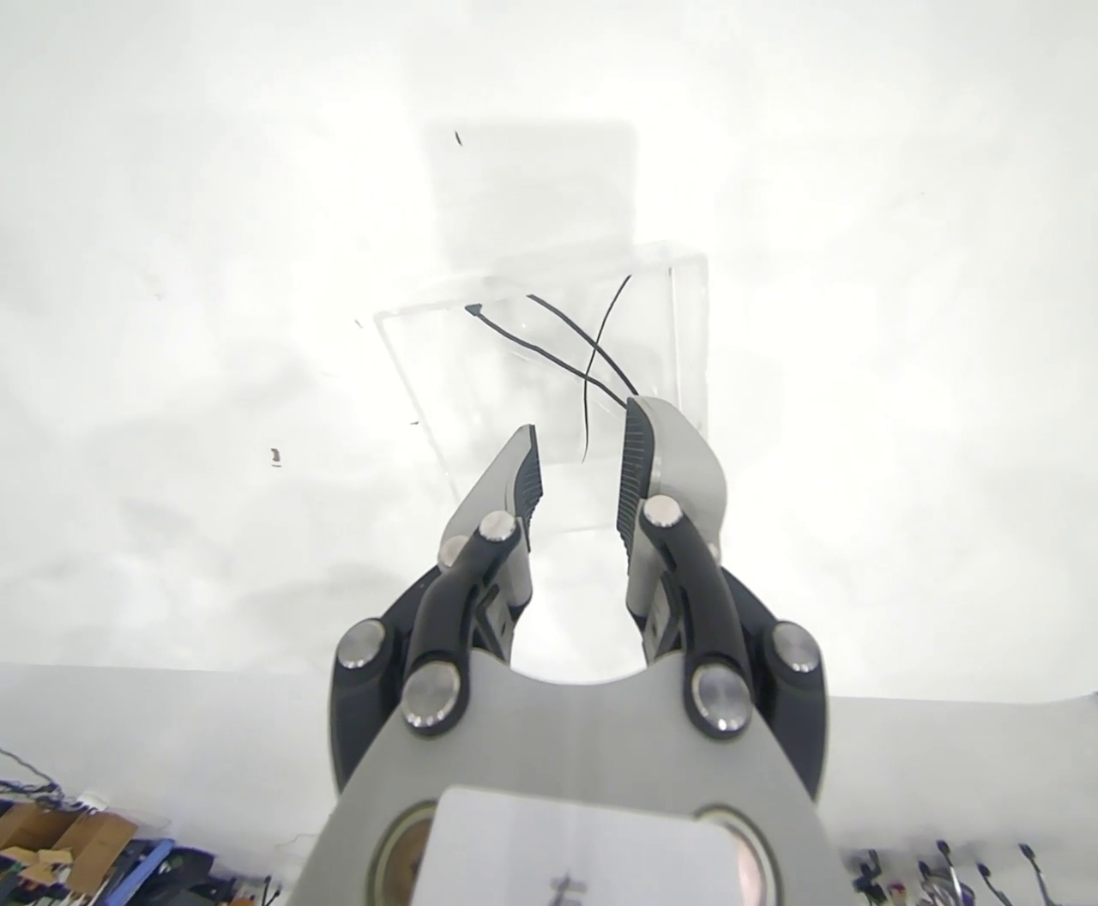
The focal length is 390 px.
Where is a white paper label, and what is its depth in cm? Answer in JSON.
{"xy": [493, 848], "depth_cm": 4.4}
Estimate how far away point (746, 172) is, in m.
0.120
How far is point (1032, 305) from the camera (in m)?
0.137
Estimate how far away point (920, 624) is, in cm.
23.7
